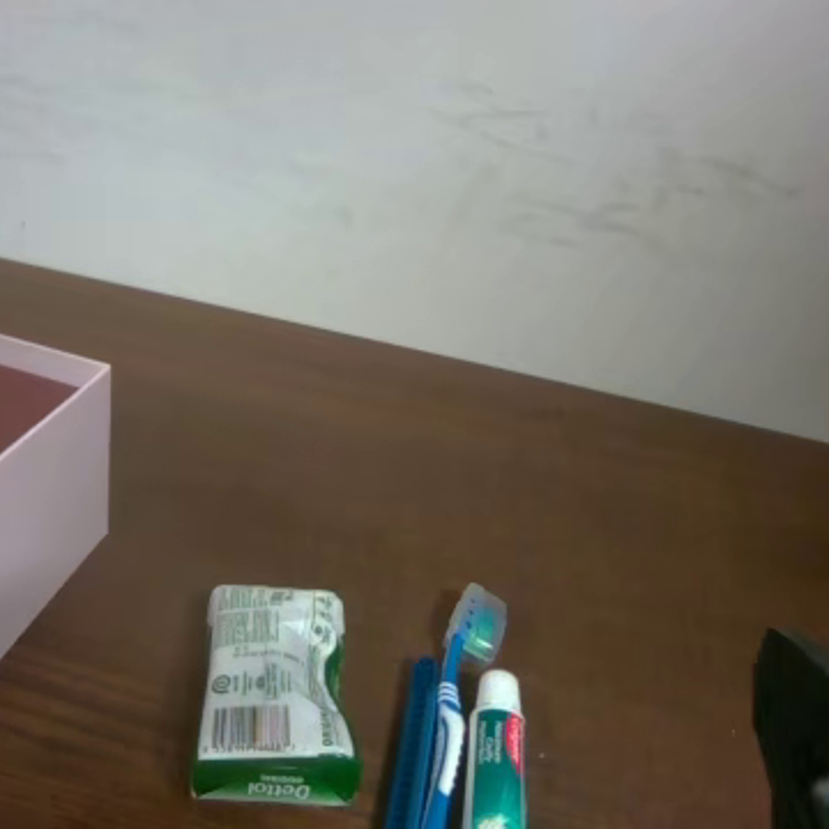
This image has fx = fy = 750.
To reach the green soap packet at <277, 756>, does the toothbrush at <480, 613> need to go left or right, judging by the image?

left

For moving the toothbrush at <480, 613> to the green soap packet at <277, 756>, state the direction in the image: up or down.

down

